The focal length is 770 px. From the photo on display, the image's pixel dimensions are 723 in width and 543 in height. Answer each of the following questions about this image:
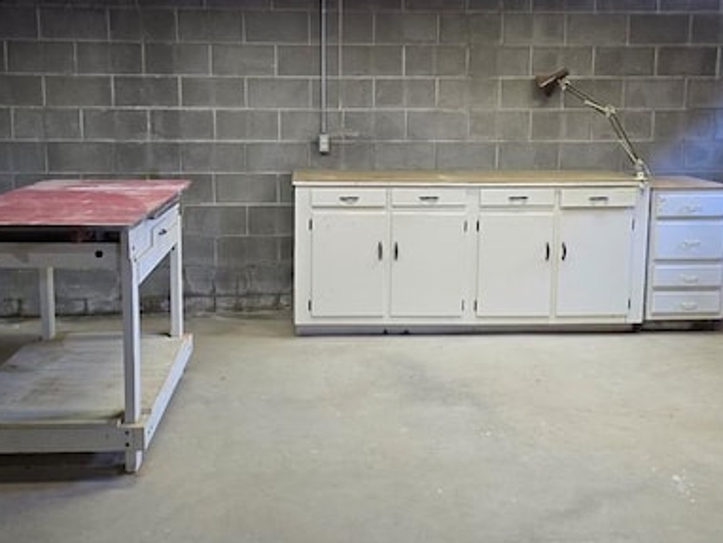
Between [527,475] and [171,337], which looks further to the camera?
[171,337]

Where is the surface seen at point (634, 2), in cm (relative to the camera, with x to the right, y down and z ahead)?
(178, -176, 505)

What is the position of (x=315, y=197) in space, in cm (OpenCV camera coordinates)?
(-27, -44, 451)

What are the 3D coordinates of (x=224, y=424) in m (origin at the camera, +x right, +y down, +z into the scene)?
(-0.60, 0.66, 3.35)

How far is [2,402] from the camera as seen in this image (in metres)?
3.01

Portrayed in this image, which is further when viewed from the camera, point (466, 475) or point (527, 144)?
point (527, 144)

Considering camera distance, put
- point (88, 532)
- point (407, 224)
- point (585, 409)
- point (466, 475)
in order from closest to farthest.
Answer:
point (88, 532)
point (466, 475)
point (585, 409)
point (407, 224)

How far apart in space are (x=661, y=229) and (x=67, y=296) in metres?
3.77

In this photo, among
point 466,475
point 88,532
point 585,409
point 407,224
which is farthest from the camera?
point 407,224

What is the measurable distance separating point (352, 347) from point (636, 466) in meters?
1.83

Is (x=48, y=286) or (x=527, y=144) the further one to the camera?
(x=527, y=144)

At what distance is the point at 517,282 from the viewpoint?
4.71 metres

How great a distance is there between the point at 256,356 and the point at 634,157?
8.61 ft

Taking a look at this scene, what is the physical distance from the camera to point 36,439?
2.81 metres

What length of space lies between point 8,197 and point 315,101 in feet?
7.34

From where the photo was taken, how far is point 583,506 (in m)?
2.76

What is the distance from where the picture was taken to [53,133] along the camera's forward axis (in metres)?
4.78

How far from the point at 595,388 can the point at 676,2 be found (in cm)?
276

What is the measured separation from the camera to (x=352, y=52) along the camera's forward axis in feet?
16.1

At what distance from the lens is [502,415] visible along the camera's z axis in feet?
11.6

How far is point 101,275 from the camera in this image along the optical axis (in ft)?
16.2

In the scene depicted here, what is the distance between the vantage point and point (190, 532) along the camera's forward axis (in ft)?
8.29

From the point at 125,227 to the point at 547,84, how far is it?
3264 mm
